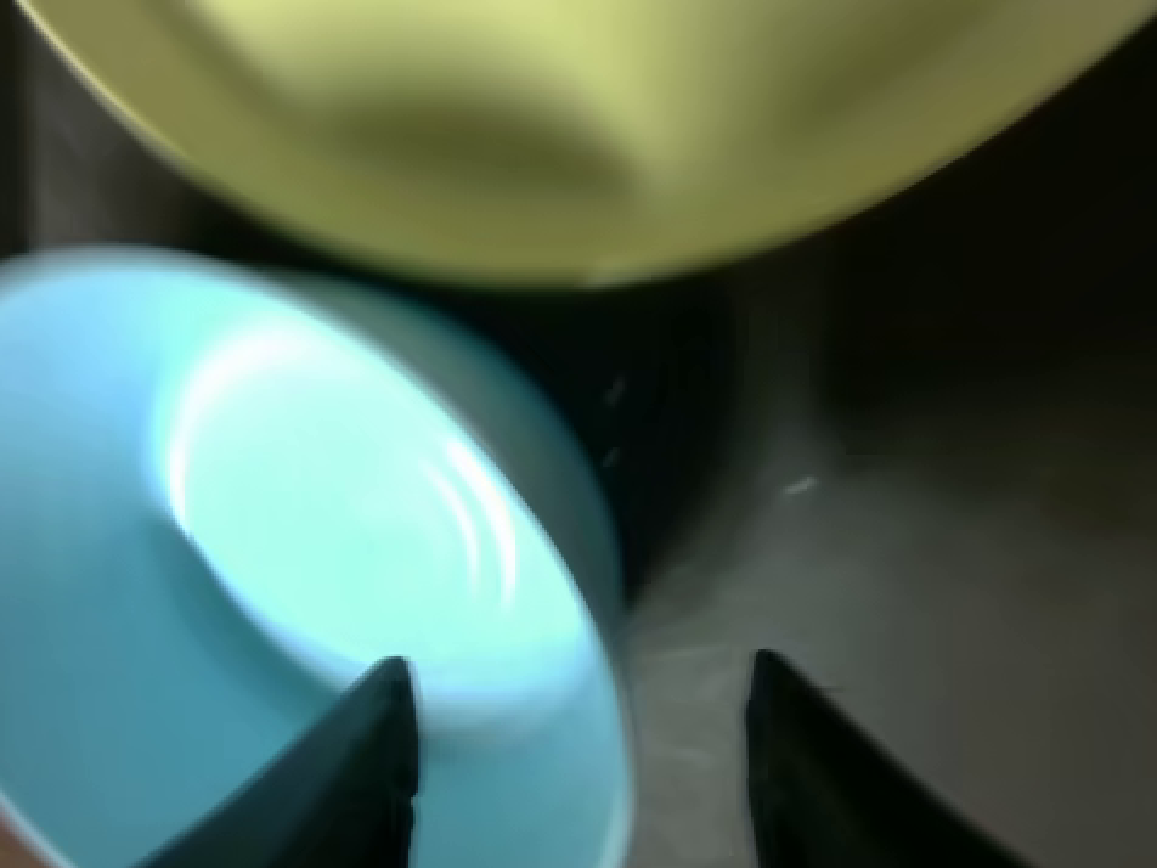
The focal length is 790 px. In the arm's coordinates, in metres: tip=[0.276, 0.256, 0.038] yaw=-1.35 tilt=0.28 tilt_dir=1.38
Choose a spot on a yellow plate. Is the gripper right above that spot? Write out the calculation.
Yellow plate: pixel (484, 142)
Where the gripper would land: (634, 558)
Error right in the picture ~ -0.024 m
Error up in the picture ~ 0.067 m
Picture right, in the arm's axes = (cos(yaw), sin(yaw)) = (cos(-1.35), sin(-1.35)) = (0.219, -0.976)
Picture up, in the arm's axes = (-sin(yaw), cos(yaw)) = (0.976, 0.219)
Move = error right * picture right + error up * picture up = -0.024 * (0.219, -0.976) + 0.067 * (0.976, 0.219) = (0.060, 0.038) m
Goal = tip + move = (0.276, 0.256) + (0.060, 0.038) = (0.336, 0.294) m
Distance to move = sqrt(0.060**2 + 0.038**2) = 0.071 m
Lined up (within 0.02 m)? 0.071 >= 0.02, so no
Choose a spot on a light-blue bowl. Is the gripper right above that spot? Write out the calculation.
Light-blue bowl: pixel (224, 487)
Where the gripper would land: (634, 558)
Error right in the picture ~ -0.079 m
Error up in the picture ~ 0.005 m
Picture right, in the arm's axes = (cos(yaw), sin(yaw)) = (cos(-1.35), sin(-1.35)) = (0.219, -0.976)
Picture up, in the arm's axes = (-sin(yaw), cos(yaw)) = (0.976, 0.219)
Move = error right * picture right + error up * picture up = -0.079 * (0.219, -0.976) + 0.005 * (0.976, 0.219) = (-0.012, 0.078) m
Goal = tip + move = (0.276, 0.256) + (-0.012, 0.078) = (0.264, 0.334) m
Distance to move = sqrt((-0.012)**2 + 0.078**2) = 0.079 m
Lined up (within 0.02 m)? 0.079 >= 0.02, so no
